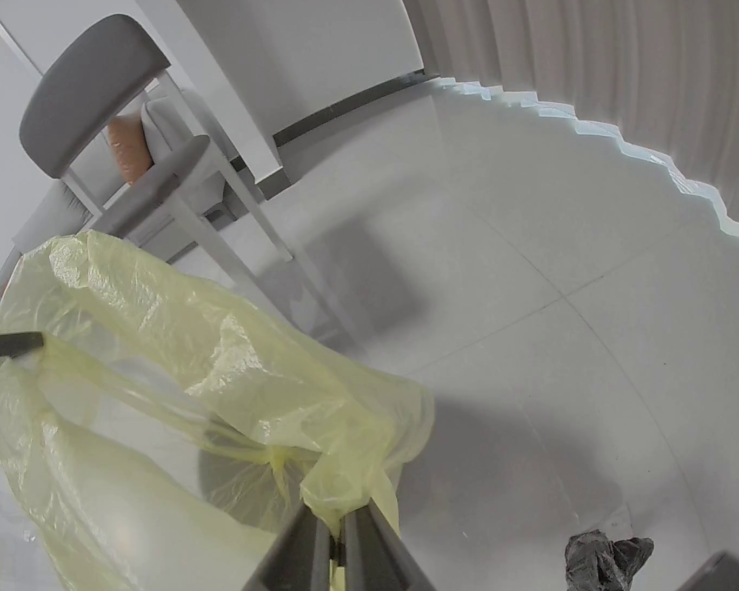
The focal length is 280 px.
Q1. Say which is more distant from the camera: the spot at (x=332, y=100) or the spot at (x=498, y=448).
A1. the spot at (x=332, y=100)

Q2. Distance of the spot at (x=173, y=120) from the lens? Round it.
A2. 0.84 m

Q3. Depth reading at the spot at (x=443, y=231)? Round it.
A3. 0.72 m

